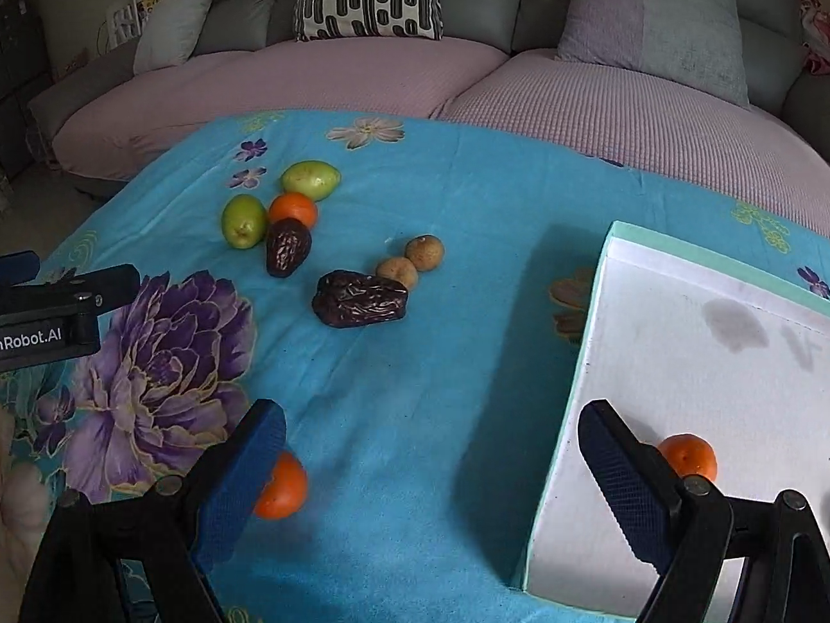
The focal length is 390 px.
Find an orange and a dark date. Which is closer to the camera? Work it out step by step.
Orange: at (282, 496), depth ≈ 14.9 cm
Dark date: at (350, 298), depth ≈ 22.1 cm
Compare the depths: 14.9 < 22.1
Closer to the camera: orange
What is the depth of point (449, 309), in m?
0.244
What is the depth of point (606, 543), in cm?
14.2
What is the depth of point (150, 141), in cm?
67.7
